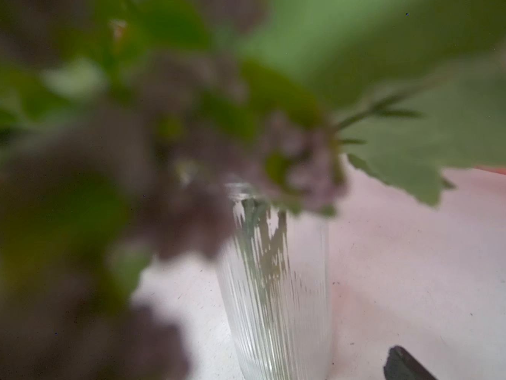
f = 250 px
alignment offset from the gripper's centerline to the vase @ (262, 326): left 6 millimetres and down 48 millimetres
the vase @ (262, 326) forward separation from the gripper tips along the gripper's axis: 57 millimetres
